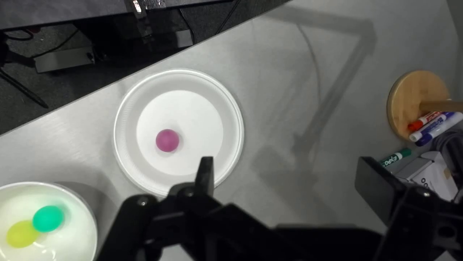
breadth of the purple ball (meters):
0.039
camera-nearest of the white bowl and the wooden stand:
white bowl
